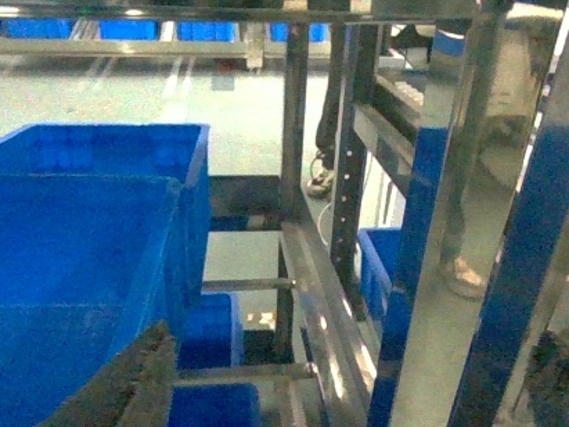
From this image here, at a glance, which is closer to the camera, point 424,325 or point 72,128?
point 424,325

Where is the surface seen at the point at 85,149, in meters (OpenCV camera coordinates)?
(-0.359, -0.115, 1.005)

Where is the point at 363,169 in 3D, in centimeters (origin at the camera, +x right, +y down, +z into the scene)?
(14.0, -7.7, 99.1)

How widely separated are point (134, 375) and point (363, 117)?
81.7 centimetres

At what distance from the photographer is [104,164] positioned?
1.014m

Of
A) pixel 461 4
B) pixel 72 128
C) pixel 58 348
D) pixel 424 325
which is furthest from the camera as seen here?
pixel 72 128

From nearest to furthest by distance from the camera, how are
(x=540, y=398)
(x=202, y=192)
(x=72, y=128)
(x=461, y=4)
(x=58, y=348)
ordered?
(x=540, y=398) → (x=461, y=4) → (x=58, y=348) → (x=202, y=192) → (x=72, y=128)

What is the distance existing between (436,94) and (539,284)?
14.2 centimetres

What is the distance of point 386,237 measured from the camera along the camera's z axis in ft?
4.055

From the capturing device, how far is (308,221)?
93.2 cm

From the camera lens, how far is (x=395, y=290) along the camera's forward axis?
11.92 inches

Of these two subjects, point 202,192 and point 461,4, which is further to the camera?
point 202,192

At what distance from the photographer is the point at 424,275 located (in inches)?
10.26

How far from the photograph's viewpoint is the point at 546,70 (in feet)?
0.693

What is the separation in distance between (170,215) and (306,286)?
313mm

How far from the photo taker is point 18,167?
0.911 m

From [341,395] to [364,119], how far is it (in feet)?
1.481

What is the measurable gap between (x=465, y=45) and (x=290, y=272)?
68.5cm

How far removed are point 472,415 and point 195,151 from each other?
557 millimetres

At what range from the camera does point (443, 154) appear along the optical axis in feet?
0.758

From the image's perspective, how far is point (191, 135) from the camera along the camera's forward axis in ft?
3.357

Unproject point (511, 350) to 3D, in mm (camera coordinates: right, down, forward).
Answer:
(142, 86, 342)

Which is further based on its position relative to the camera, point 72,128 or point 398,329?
point 72,128
